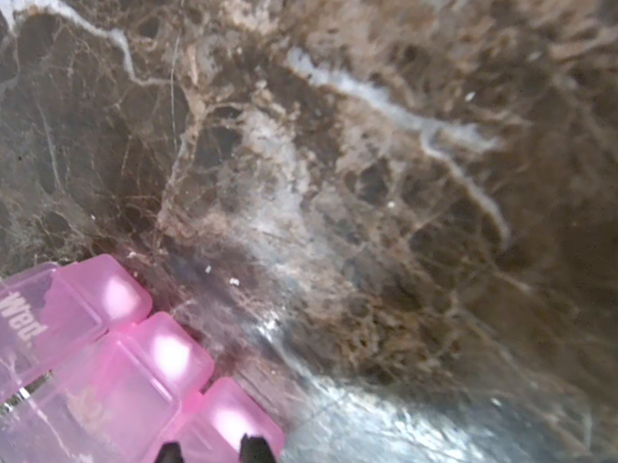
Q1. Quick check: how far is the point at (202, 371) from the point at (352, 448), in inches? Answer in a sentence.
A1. Measured in 3D, the distance from the point at (202, 371) to the point at (352, 448) is 1.9 inches.

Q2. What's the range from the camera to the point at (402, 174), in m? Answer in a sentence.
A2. The distance from the camera to the point at (402, 174) is 0.096 metres.

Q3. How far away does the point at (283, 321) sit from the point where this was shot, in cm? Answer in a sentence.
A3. In camera coordinates, the point at (283, 321) has a depth of 11.4 centimetres.

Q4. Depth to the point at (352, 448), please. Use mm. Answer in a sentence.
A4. From where the picture was taken, the point at (352, 448) is about 116 millimetres away.

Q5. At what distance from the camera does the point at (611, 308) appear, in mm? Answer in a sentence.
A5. From the lens, the point at (611, 308) is about 92 millimetres away.

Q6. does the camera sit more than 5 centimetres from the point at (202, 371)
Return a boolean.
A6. true

